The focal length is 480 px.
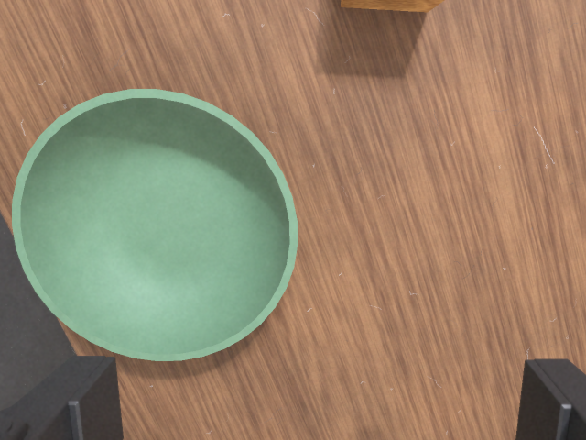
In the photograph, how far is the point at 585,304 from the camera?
21.0 cm

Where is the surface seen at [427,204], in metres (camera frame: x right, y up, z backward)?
(0.057, 0.006, -0.201)

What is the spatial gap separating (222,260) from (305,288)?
3.8cm

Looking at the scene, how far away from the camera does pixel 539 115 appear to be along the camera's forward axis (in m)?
0.191

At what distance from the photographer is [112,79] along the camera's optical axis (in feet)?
0.631

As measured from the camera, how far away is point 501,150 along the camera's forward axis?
195 millimetres

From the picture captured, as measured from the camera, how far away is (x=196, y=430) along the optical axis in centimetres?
23.1

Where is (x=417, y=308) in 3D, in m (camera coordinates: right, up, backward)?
(0.056, -0.040, -0.213)

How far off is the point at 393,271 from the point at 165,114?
0.373 ft

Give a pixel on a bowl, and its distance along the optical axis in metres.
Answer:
(155, 225), 0.202 metres

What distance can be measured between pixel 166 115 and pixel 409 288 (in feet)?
0.406

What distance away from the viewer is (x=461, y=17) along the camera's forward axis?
18.3 centimetres

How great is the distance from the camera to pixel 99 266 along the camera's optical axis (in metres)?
0.201

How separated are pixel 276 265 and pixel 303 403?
80 mm

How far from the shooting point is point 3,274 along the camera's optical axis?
955 mm
